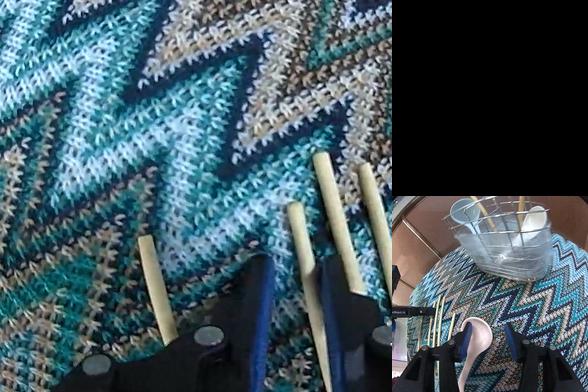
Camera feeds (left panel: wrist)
The spot at pixel x=167, y=78 sits 11.8 cm from the camera.
By my estimate, the zigzag knitted cloth near x=123, y=52 is 11.7 cm from the camera.
The nearer to the camera, of the spot at pixel x=247, y=121 and the spot at pixel x=344, y=362, is the spot at pixel x=344, y=362.
